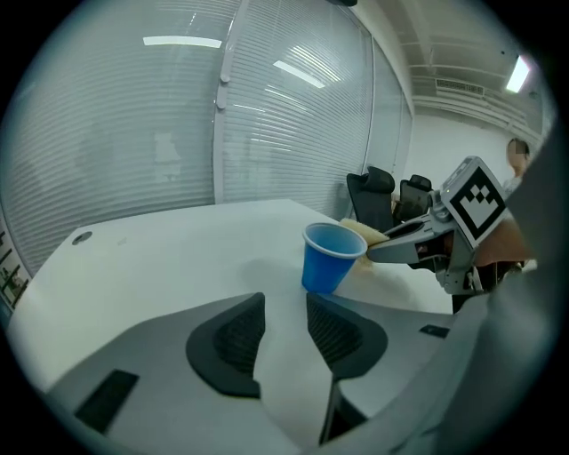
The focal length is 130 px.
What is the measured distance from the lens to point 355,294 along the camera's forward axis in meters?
0.165

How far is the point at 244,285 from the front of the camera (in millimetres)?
162

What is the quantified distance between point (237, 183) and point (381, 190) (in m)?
0.916

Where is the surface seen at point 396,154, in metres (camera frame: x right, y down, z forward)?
(1.515, -0.952, 1.353)

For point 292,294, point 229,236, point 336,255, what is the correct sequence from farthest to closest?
point 229,236 → point 292,294 → point 336,255

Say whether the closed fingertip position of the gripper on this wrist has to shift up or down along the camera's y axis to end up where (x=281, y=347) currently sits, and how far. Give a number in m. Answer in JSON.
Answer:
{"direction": "down", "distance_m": 0.063}

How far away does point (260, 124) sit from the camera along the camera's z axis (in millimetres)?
419

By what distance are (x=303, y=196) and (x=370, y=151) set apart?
2.609ft

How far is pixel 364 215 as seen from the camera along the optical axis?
0.758 metres

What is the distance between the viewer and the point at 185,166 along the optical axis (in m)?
0.347

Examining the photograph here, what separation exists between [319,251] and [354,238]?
0.058 metres

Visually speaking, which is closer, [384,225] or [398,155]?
[384,225]

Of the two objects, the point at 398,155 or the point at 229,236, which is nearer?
the point at 229,236

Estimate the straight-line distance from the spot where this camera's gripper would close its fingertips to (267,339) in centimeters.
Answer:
6.3

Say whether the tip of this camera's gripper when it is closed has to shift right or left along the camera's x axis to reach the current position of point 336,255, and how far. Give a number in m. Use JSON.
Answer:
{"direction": "right", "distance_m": 0.041}

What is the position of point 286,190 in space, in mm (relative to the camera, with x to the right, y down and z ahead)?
(17, -162, 619)

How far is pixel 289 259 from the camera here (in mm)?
220

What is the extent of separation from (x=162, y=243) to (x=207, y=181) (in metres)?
0.280

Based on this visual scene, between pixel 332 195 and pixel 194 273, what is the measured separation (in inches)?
33.66

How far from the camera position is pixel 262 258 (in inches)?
8.49

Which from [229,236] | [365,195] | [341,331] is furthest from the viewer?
[365,195]

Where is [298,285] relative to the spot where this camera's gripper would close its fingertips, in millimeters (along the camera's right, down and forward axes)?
(13, 31, 64)

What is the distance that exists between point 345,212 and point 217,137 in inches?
40.14

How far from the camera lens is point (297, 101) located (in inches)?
17.51

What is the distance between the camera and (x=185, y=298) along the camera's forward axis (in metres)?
0.126

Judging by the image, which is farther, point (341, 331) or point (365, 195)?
point (365, 195)

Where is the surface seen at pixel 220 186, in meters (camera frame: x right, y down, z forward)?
(-0.217, -0.133, 0.425)
